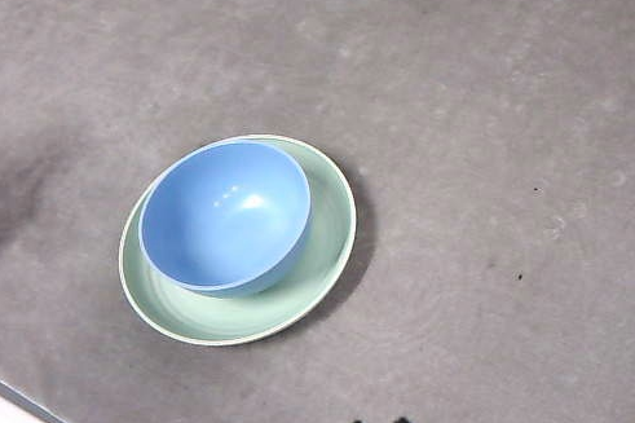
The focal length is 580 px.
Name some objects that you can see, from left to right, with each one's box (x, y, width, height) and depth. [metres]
- light green plate: [119, 135, 237, 210]; 0.473 m
- blue bowl: [138, 140, 172, 158]; 0.492 m

